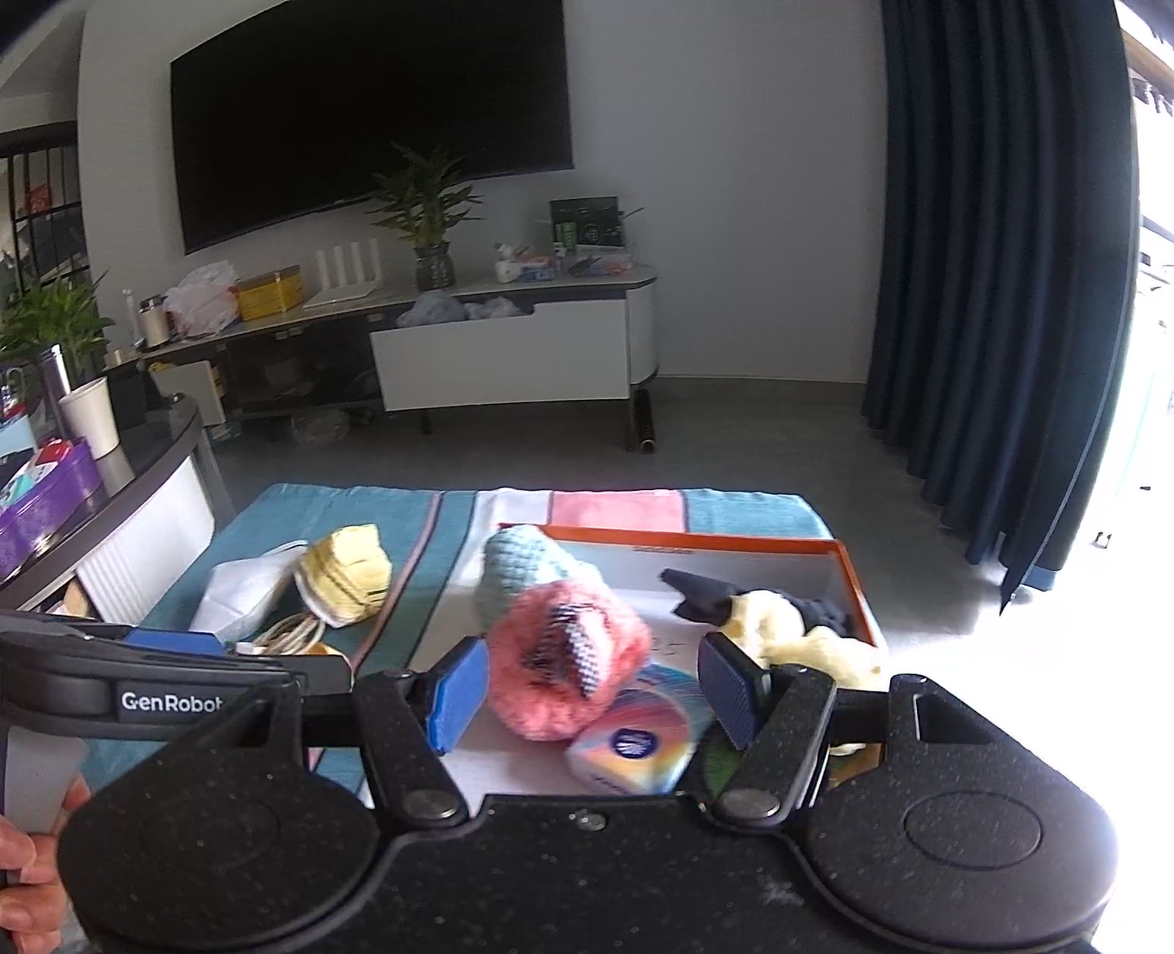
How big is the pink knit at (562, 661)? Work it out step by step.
Real size ≈ 6.3 cm
Edges: (506, 614), (611, 702)
Size in the image = √((611 − 506)² + (702 − 614)²) = 137 px
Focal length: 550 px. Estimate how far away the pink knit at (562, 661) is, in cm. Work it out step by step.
Distance from the camera = focal length × real size ÷ size in the image = 550 × 6.3 ÷ 137 = 25.3 cm
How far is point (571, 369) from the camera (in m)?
1.229
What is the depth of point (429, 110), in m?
1.128
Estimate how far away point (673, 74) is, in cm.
110.9
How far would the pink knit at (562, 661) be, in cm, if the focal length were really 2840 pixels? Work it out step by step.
Distance from the camera = focal length × real size ÷ size in the image = 2840 × 6.3 ÷ 137 = 130.6 cm
